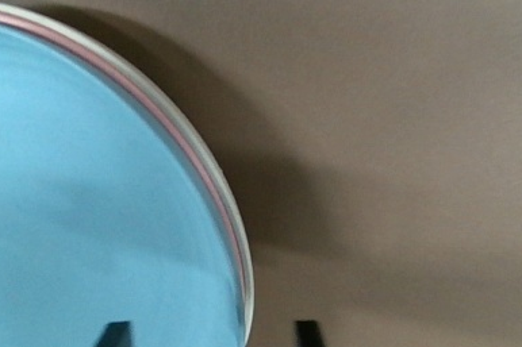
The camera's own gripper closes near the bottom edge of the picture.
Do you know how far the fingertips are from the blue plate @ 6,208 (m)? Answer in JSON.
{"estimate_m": 0.111}
